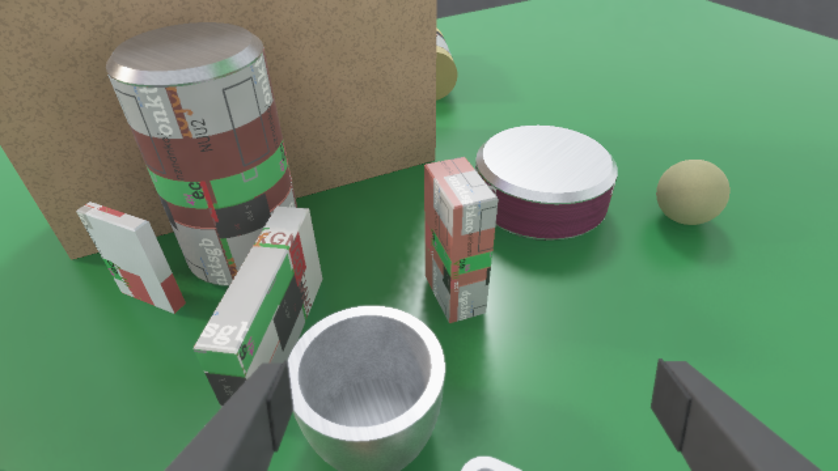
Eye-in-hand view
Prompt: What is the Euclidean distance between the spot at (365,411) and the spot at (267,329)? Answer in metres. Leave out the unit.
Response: 0.054

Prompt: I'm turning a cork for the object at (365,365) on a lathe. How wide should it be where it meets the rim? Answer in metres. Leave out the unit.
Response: 0.049

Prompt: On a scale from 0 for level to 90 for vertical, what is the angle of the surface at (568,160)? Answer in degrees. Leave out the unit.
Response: 0

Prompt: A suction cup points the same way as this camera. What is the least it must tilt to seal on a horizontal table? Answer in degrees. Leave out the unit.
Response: 50

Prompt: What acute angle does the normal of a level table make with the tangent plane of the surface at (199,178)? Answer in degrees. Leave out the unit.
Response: 0

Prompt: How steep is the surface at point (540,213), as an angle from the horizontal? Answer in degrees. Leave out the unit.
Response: 90

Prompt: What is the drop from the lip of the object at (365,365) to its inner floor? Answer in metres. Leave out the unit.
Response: 0.038

